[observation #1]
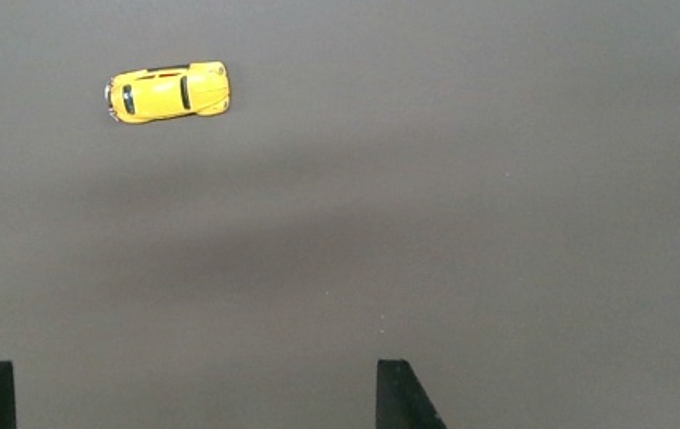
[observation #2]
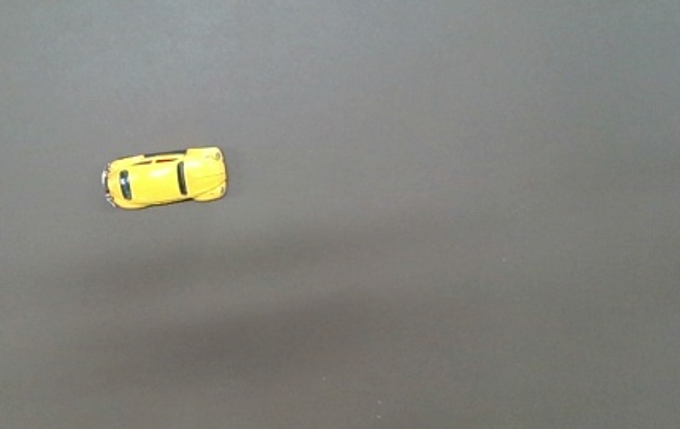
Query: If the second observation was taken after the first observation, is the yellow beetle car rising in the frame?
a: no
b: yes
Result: a
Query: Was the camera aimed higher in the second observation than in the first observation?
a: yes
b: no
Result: a
